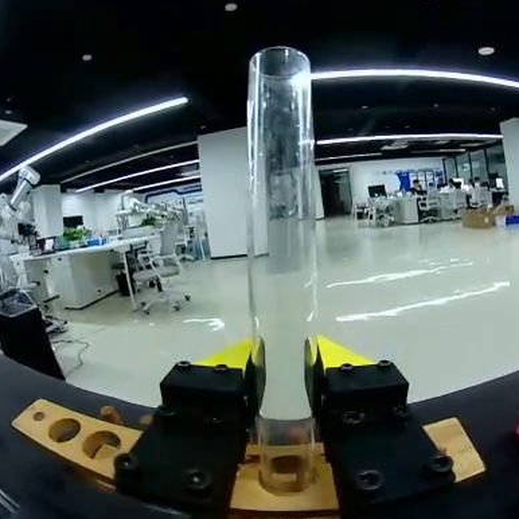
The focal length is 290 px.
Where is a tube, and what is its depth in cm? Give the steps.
Pixel: (281, 209)
Endpoints: (249, 270), (315, 269)
Size in pixels = sqrt((315 - 249)^2 + (270 - 269)^2) = 66 px
Physical size: about 2.1 cm
Depth = focal length * physical size / size in pixels = 290 * 2.1 / 66 = 9.2 cm
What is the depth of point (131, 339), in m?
1.962
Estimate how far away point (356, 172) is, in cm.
513.5
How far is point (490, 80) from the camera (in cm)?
289.3
